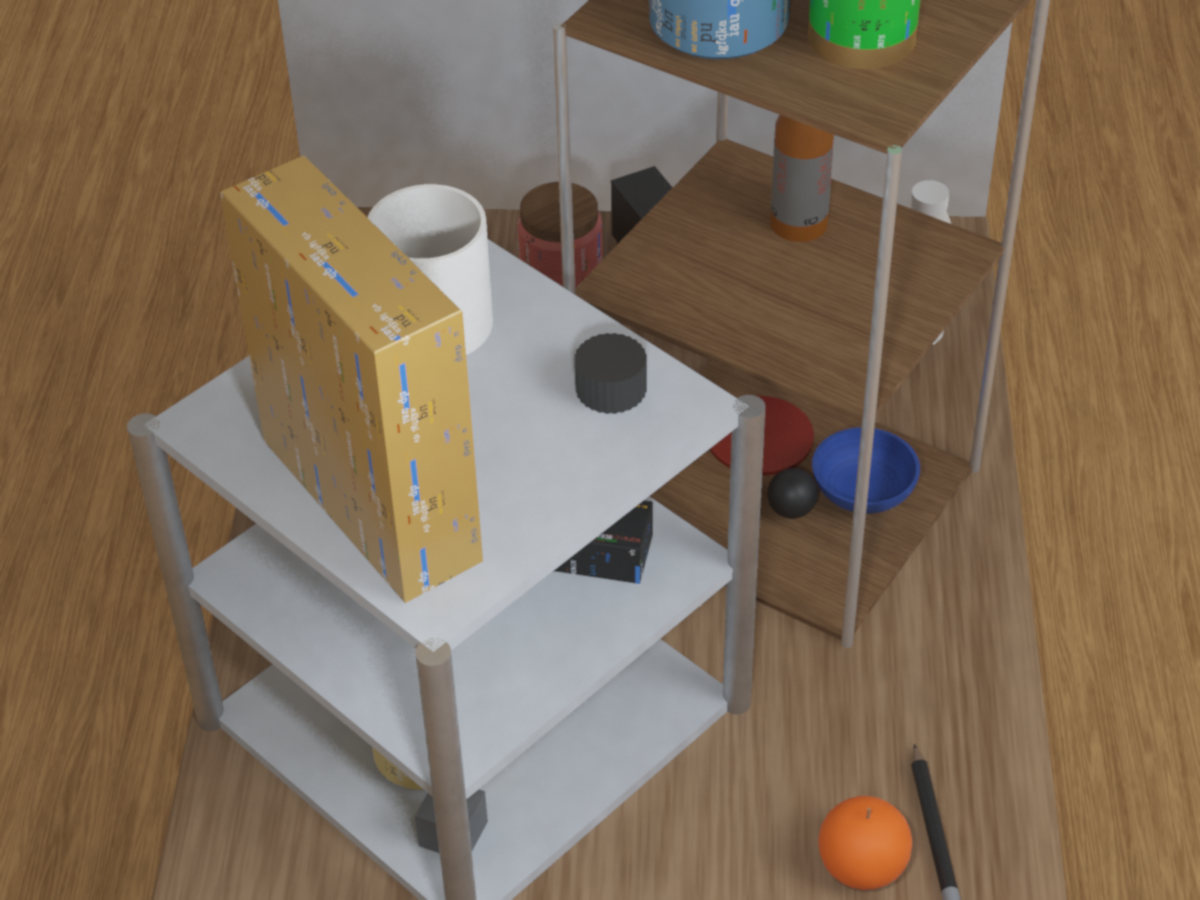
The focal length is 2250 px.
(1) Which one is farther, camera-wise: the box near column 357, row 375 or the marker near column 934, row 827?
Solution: The marker.
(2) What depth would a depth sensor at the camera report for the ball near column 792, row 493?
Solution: 1.75 m.
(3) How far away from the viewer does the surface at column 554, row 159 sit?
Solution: 2.11 m.
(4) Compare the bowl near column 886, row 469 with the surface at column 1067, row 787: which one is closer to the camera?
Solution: The bowl near column 886, row 469.
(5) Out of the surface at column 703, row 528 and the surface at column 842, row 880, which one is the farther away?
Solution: The surface at column 703, row 528.
